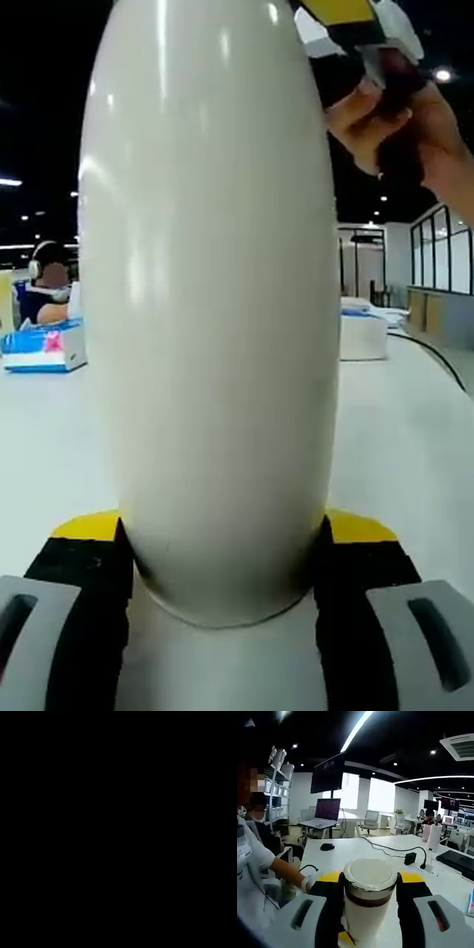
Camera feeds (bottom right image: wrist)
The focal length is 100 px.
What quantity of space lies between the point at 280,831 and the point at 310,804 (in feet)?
7.031

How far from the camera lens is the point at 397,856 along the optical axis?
0.604m

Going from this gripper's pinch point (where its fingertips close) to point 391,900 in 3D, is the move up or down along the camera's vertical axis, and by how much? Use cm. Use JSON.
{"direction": "down", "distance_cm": 19.0}

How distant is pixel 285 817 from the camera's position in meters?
2.903

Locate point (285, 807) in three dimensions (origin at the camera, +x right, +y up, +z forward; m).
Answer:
(-2.430, 0.718, 2.969)

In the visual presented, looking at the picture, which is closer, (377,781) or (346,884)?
(346,884)

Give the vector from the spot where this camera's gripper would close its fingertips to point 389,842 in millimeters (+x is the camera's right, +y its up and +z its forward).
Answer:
(272, -63, 763)

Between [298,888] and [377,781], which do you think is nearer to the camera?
[298,888]

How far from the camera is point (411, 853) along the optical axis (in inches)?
20.27

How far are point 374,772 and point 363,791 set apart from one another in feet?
3.631

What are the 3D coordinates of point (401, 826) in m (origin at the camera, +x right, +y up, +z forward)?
(1.535, 0.104, 3.283)

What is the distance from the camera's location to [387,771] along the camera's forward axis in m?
3.824

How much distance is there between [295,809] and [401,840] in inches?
177.01

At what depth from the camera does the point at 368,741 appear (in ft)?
7.010

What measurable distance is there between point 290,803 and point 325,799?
3.921 meters

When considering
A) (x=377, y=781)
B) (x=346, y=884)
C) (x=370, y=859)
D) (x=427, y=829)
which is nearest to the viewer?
(x=346, y=884)

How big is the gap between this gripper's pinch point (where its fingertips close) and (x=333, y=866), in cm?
39.9

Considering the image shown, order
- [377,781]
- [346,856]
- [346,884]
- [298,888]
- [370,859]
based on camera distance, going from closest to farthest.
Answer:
[346,884]
[370,859]
[298,888]
[346,856]
[377,781]

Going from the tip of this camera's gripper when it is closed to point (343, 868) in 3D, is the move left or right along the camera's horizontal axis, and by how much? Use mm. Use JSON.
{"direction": "left", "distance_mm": 88}

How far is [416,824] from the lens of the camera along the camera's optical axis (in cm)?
323.3

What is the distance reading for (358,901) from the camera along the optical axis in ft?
0.281

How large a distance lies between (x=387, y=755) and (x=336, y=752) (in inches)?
67.75

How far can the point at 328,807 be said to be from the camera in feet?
3.428

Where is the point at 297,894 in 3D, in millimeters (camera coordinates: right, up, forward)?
(-207, -222, 268)

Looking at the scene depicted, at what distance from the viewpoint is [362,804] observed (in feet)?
16.102

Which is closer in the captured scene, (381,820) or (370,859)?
(370,859)

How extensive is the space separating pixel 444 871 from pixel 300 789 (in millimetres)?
5021
